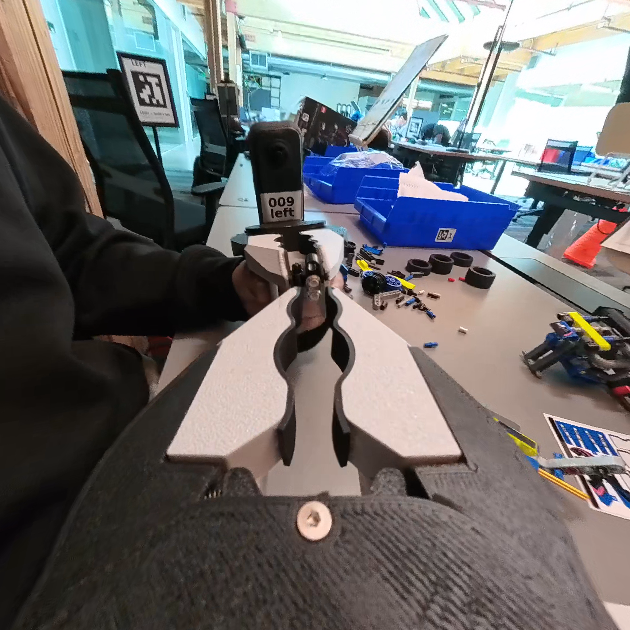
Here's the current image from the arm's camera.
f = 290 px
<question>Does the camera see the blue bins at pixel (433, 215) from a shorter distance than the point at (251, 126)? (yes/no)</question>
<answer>no</answer>
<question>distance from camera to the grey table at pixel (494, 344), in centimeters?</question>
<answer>36.2 cm</answer>
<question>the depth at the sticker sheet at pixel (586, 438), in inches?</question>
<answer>10.1 in</answer>
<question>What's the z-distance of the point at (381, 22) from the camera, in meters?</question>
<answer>5.005 m</answer>
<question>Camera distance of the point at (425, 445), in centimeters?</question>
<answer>6.6 cm</answer>
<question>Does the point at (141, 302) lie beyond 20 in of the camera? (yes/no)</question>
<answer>no</answer>
